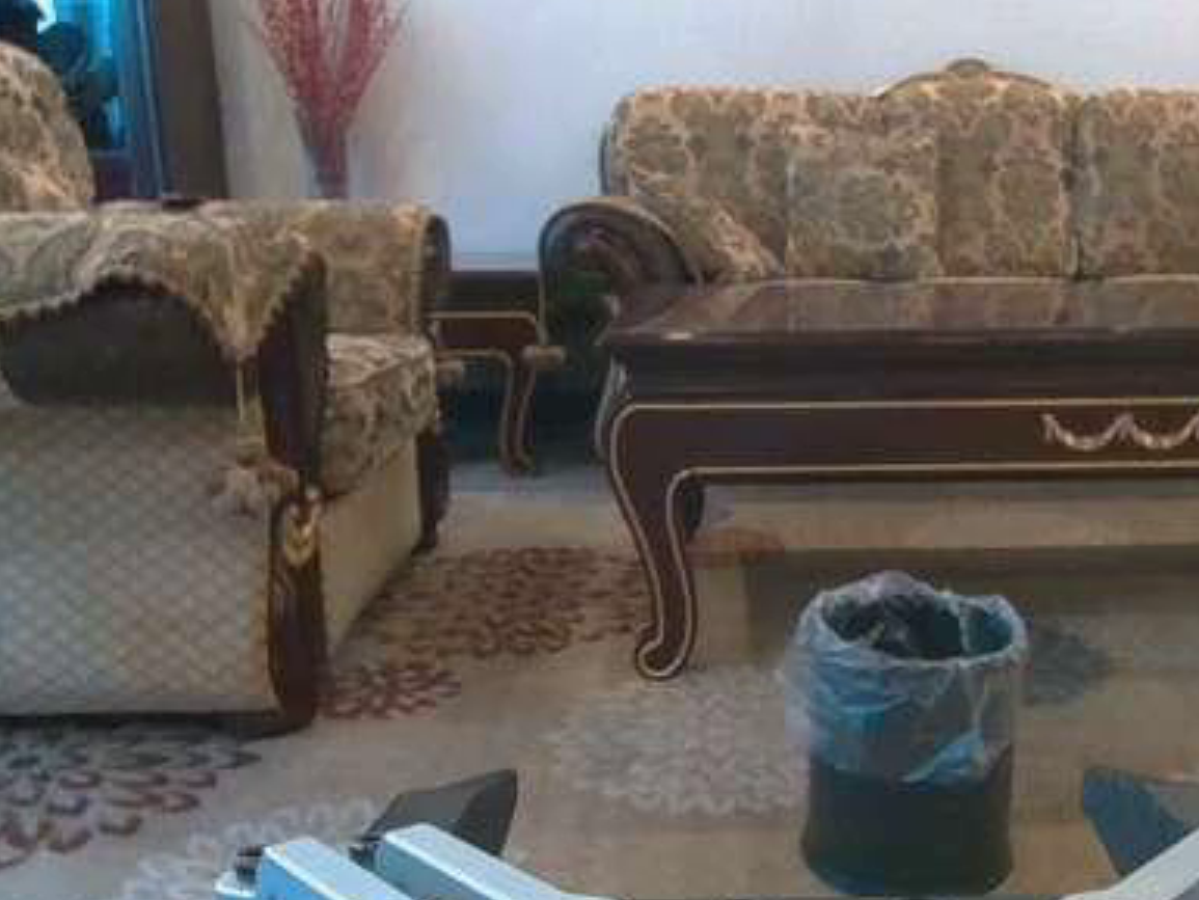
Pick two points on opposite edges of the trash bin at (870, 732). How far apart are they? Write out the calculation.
True size ≈ 22.9 cm
Edge pixels: (789, 728), (1013, 741)
Size in the image = √((1013 − 789)² + (741 − 728)²) = 224 px
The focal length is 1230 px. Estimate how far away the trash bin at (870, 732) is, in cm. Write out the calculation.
Depth = focal length × true size / size in the image = 1230 × 22.9 / 224 = 125.7 cm
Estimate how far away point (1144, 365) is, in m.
1.730
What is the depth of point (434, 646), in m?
1.962
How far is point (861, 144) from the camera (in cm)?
327.9
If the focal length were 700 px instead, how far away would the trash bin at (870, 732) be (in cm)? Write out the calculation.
Depth = focal length × true size / size in the image = 700 × 22.9 / 224 = 71.6 cm
